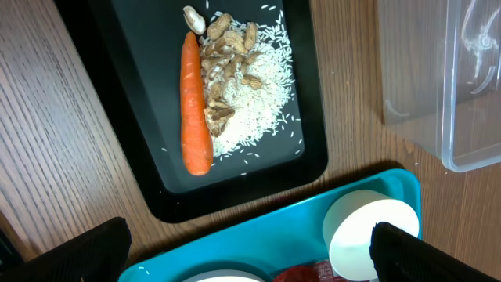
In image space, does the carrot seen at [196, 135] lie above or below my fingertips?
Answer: Above
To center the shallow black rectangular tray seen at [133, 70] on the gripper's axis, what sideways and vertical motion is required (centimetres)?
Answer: 11.0 cm left; 2.8 cm up
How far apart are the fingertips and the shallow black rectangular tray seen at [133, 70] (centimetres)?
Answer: About 20.5 cm
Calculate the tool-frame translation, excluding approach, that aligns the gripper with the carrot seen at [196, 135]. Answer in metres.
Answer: 0.052 m left; 0.030 m down
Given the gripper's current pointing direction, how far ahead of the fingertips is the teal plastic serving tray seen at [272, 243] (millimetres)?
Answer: About 175 mm
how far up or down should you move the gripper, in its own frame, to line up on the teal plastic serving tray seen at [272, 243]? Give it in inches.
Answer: 7.9 in down
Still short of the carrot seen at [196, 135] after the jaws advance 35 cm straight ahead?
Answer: No
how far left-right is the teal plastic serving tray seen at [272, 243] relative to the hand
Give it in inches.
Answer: 1.1 in right
